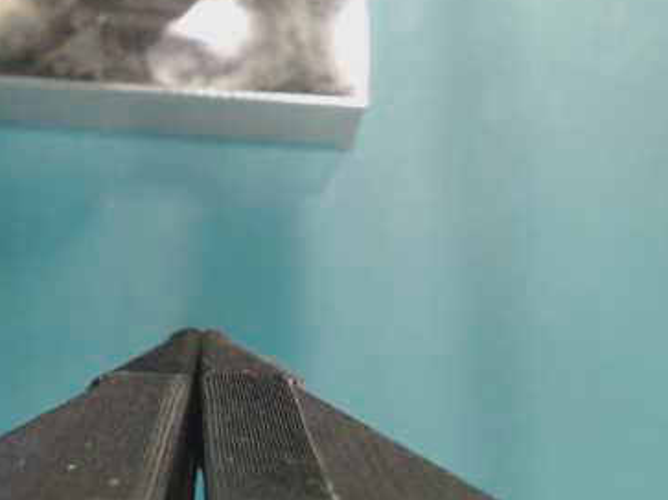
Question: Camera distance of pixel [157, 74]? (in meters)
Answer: 0.319

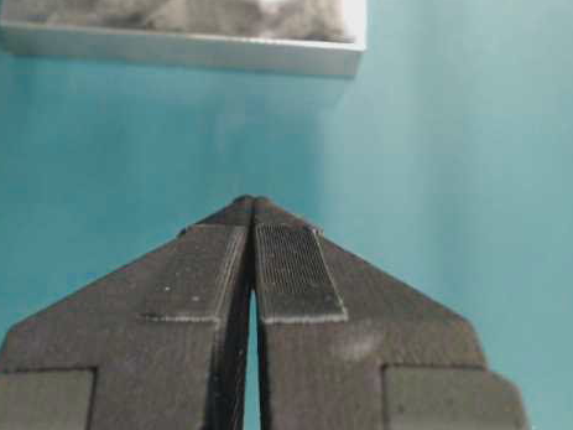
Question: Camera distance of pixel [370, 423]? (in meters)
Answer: 0.076

